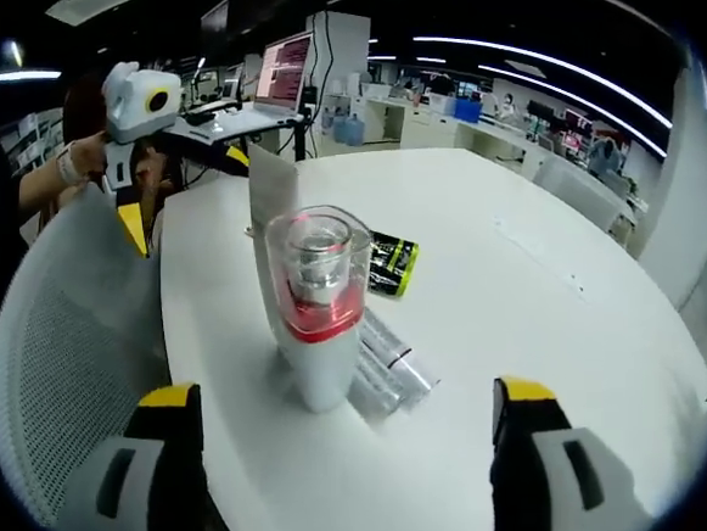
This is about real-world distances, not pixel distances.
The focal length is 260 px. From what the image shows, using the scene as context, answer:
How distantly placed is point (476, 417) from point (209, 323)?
0.951ft

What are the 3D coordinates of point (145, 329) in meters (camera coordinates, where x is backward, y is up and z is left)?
(-0.226, -0.075, 0.250)

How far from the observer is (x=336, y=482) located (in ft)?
0.470

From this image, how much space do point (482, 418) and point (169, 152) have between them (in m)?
0.419

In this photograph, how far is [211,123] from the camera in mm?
572

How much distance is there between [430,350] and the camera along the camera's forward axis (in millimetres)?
245

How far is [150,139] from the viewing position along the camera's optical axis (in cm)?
18.2

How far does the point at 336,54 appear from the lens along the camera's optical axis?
3332mm

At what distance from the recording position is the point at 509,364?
0.754 ft

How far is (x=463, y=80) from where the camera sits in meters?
3.973

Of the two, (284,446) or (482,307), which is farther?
(482,307)

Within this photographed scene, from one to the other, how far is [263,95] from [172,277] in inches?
25.74

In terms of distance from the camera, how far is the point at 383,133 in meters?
3.514

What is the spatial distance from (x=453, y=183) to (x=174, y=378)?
0.693 metres

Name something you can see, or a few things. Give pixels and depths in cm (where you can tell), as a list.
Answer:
- tube (381, 356): 21.0 cm
- clear-capped pump bottle (316, 303)

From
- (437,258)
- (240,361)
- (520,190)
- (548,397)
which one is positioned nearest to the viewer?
(548,397)

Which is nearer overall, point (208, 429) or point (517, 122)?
point (208, 429)

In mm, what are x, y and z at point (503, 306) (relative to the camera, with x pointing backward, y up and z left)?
(-296, -53, -199)
